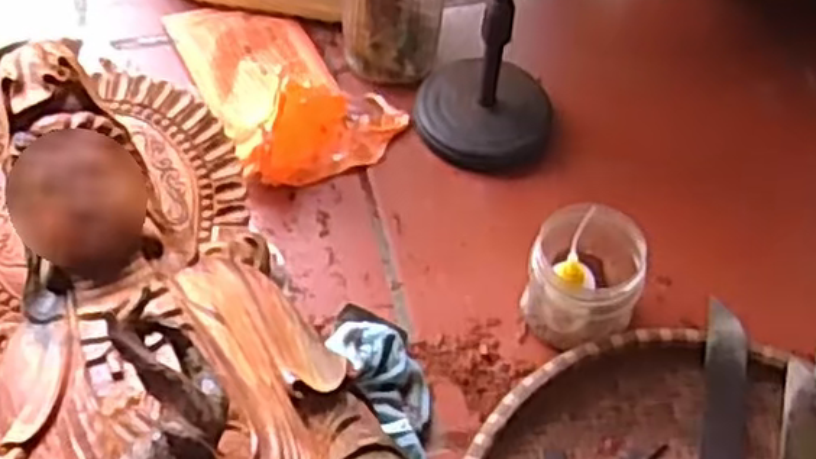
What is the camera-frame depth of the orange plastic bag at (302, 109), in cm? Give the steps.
Opposite edges: (167, 15), (354, 169)
Real size across the view ≈ 19.8 cm
Size in the image = √((354 - 167)² + (169 - 15)²) = 242 px
Focal length ≈ 960 px
Depth = focal length · real size / size in the image = 960 · 19.8 / 242 = 78.5 cm
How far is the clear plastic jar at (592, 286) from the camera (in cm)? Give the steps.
Opposite edges: (576, 204), (576, 347)
Real size across the view ≈ 9.7 cm
Size in the image = 347 - 204 = 143 px
Depth = focal length · real size / size in the image = 960 · 9.7 / 143 = 65.1 cm
